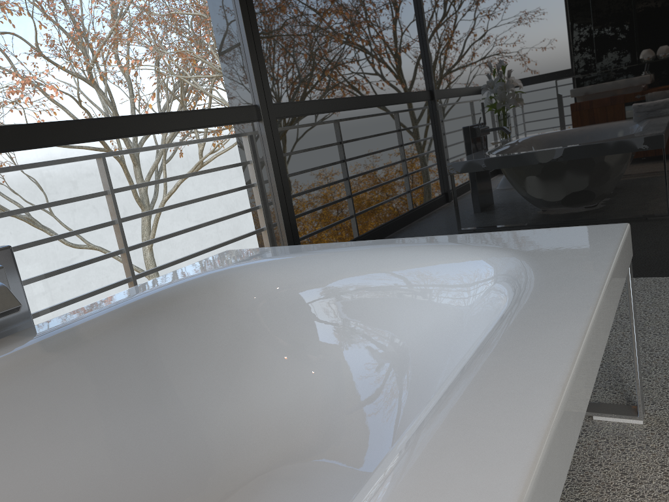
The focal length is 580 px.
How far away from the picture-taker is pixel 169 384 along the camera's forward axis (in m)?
1.54

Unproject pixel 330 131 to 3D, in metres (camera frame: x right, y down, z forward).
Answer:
(-0.02, -0.61, 3.13)

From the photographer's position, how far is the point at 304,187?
10.8 feet

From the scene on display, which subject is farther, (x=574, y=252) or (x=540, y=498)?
(x=574, y=252)

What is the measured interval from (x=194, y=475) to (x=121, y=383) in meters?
0.29

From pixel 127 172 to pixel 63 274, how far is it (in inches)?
563

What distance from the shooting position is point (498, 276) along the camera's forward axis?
4.21 ft

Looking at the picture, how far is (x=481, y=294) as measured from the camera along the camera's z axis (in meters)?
1.33

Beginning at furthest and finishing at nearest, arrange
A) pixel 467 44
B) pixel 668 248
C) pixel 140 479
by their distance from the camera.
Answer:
1. pixel 467 44
2. pixel 668 248
3. pixel 140 479

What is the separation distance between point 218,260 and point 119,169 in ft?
8.28

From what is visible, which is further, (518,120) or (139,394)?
(518,120)

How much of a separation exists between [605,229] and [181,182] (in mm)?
15973

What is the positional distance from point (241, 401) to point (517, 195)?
1.70m

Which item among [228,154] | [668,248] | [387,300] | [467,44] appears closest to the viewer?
[387,300]

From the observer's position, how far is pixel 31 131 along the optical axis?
213 cm

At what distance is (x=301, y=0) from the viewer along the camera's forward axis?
119 inches

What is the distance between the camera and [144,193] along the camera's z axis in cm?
1735

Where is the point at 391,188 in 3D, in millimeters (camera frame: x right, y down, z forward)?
(296, -296, 3030)

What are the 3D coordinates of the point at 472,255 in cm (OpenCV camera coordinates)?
(34, 3, 143)

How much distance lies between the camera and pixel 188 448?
58.1 inches

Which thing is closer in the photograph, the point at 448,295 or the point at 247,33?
the point at 448,295

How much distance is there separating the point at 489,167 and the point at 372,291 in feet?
4.53

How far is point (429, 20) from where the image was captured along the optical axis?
2709 mm
